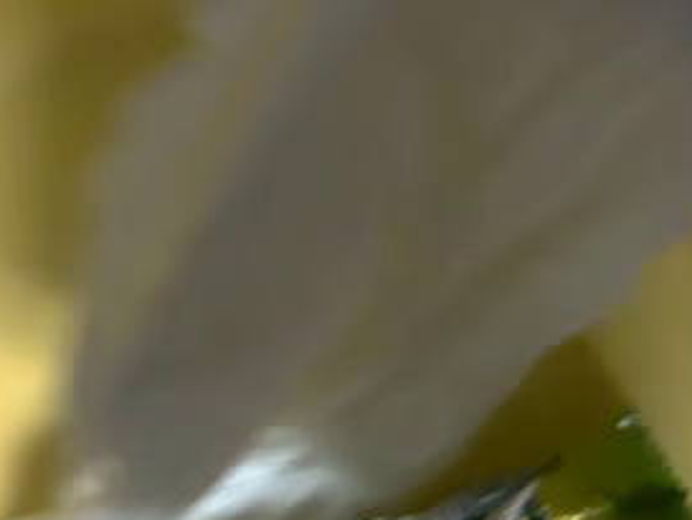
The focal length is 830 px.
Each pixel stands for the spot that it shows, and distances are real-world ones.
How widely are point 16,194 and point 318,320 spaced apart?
0.06 m

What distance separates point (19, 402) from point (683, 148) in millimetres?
116

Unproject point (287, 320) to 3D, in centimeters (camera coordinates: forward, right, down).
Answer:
(13.5, -1.0, 1.0)

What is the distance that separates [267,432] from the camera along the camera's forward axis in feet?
0.44

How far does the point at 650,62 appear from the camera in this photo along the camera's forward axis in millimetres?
124

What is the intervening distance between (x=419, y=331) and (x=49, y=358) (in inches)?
2.58

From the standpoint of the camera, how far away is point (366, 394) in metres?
0.13

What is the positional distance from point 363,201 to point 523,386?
0.04m

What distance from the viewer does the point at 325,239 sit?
13.3 centimetres

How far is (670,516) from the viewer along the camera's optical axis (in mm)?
121

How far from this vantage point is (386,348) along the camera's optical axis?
132 mm

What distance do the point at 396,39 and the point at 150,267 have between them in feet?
0.18

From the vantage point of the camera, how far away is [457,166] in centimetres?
12.9

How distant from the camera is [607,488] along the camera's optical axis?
0.12 metres

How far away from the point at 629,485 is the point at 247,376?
2.36 inches

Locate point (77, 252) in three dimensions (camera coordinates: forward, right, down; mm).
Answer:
(140, -47, -1)

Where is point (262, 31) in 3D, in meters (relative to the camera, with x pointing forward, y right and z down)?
(0.134, -0.014, -0.036)

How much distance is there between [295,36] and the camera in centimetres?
13.3
